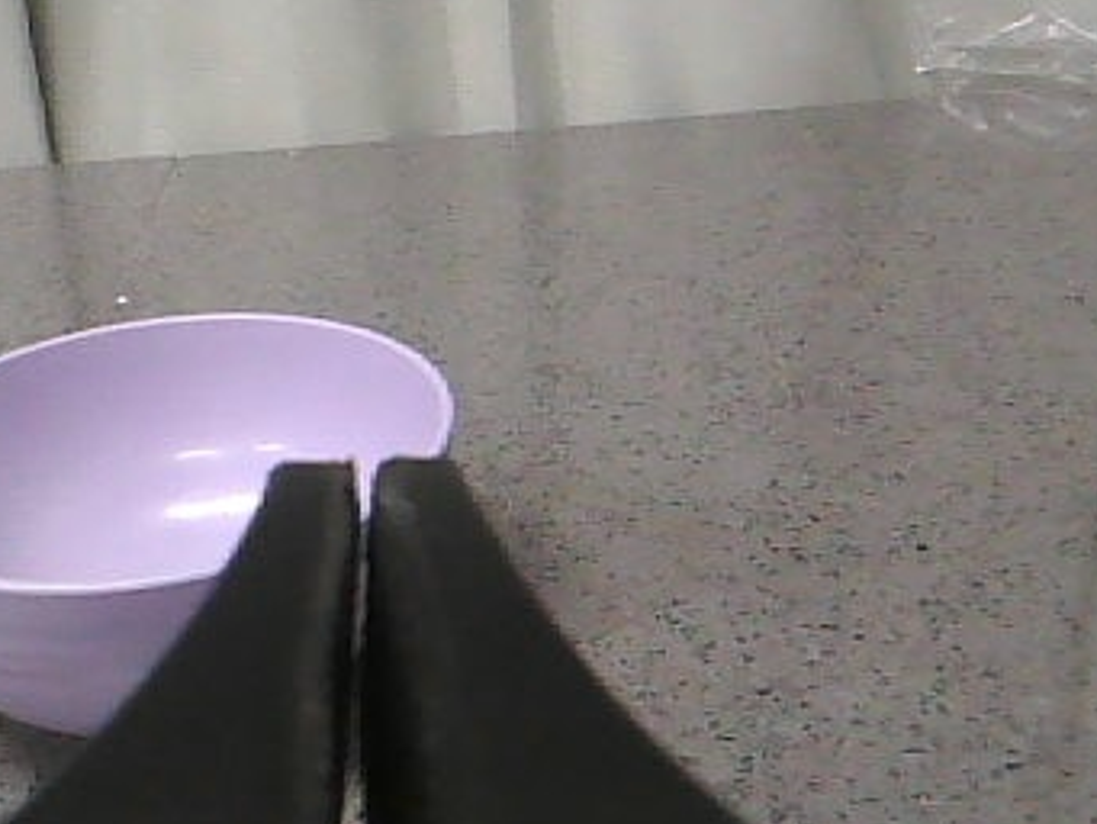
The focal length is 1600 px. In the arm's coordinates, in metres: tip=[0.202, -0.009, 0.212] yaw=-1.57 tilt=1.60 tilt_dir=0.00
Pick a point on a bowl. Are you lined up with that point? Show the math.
Bowl: at (98, 519)
Spot straight below the gripper: below the picture
Offset right in the picture ≈ -0.070 m
Offset up in the picture ≈ 0.242 m
Picture right, in the arm's axes = (cos(yaw), sin(yaw)) = (cos(-1.57), sin(-1.57)) = (0.001, -1.000)
Picture up, in the arm's axes = (-sin(yaw), cos(yaw)) = (1.000, 0.001)
Move = offset right × picture right + offset up × picture up = -0.070 × (0.001, -1.000) + 0.242 × (1.000, 0.001) = (0.242, 0.070) m
Goal = tip + move = (0.202, -0.009) + (0.242, 0.070) = (0.444, 0.061) m
Distance to move = √(0.242² + 0.070²) = 0.252 m
Lined up (within 0.02 m)? 0.252 ≥ 0.02, so no
